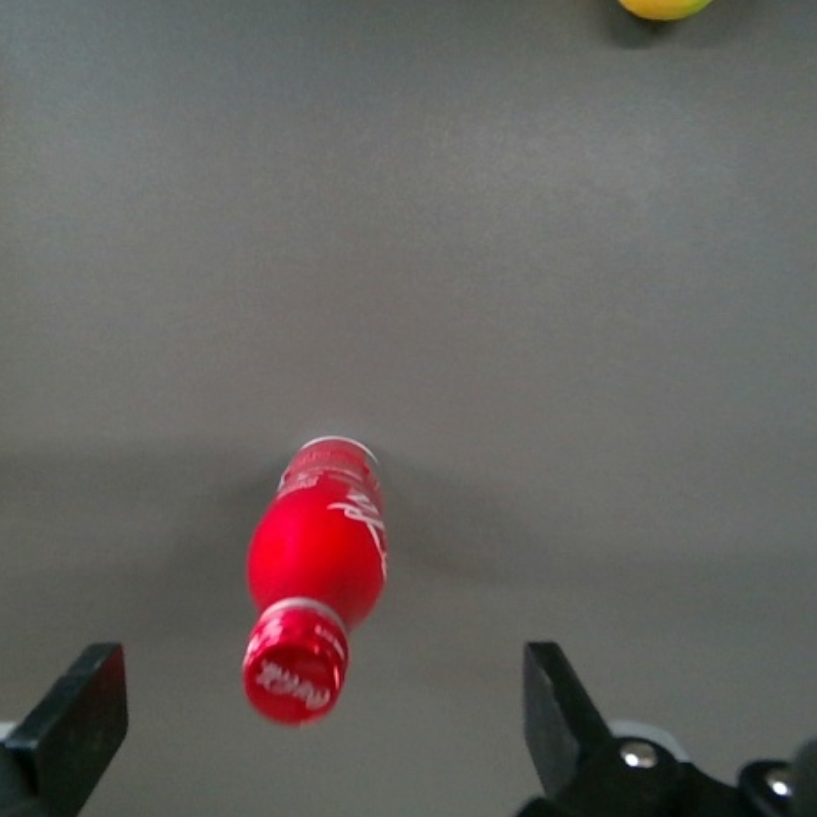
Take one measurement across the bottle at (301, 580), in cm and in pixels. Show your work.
Real span: about 4.3 cm
Edges: (249, 578), (382, 584)
Span in pixels = sqrt((382 - 249)^2 + (584 - 578)^2) = 133 px
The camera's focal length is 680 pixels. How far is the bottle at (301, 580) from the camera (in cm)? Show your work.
Distance = focal length * real span / span in pixels = 680 * 4.3 / 133 = 22.0 cm
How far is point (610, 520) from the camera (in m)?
0.357
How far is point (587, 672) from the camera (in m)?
0.373
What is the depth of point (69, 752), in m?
0.117
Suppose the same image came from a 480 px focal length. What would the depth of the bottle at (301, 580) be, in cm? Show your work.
Distance = focal length * real span / span in pixels = 480 * 4.3 / 133 = 15.5 cm
